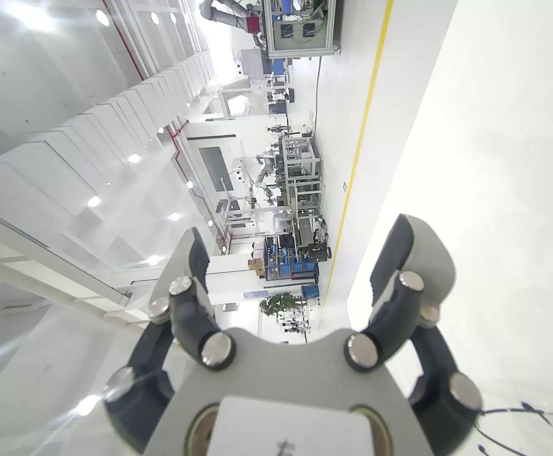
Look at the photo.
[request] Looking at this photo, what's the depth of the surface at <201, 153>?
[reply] That's 20.8 feet.
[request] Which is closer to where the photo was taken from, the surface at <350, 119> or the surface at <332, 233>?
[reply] Going with the surface at <350, 119>.
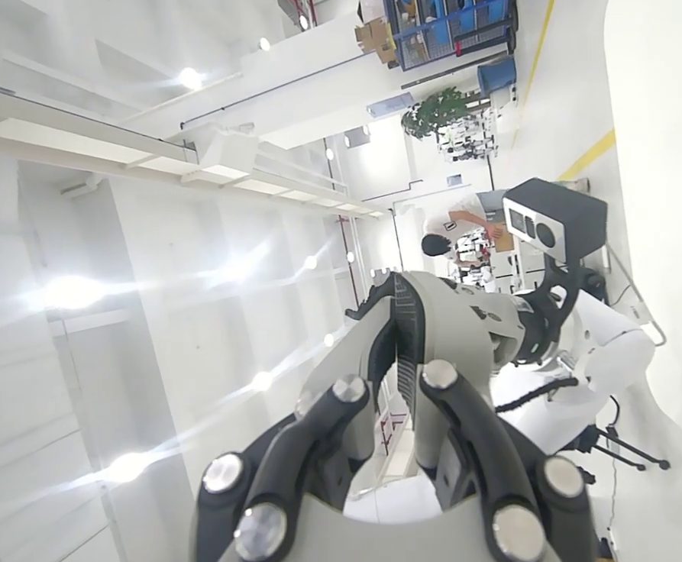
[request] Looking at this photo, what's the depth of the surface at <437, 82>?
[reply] That's 16.2 feet.
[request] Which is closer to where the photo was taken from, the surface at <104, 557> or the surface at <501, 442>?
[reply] Going with the surface at <501, 442>.
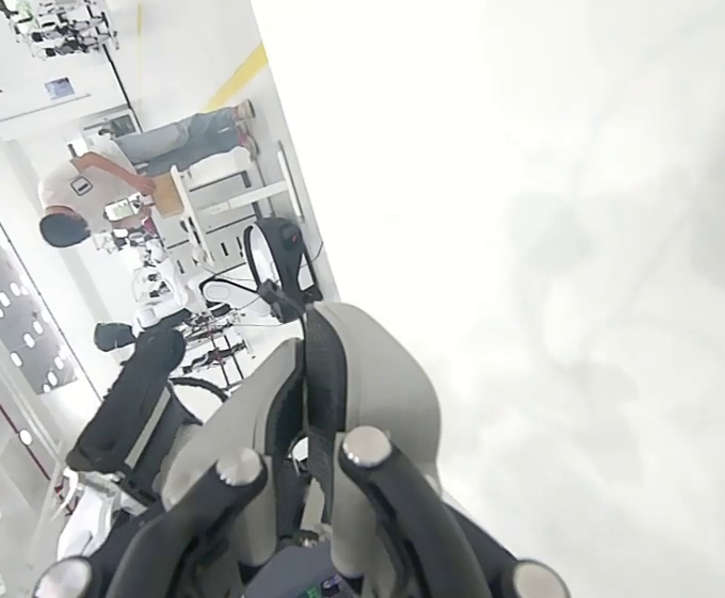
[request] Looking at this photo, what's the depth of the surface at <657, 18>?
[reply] That's 0.6 feet.
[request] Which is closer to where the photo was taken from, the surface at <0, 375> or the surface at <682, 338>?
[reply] Going with the surface at <682, 338>.
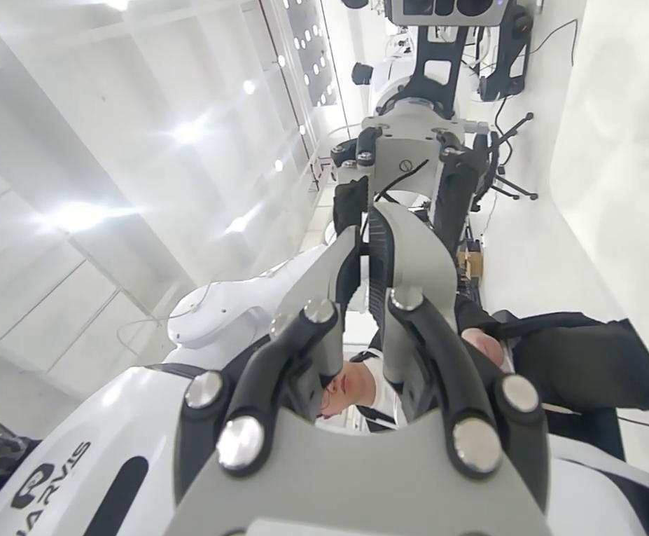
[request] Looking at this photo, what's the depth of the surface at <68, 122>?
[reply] That's 10.2 feet.
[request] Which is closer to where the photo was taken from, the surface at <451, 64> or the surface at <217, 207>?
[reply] Going with the surface at <451, 64>.
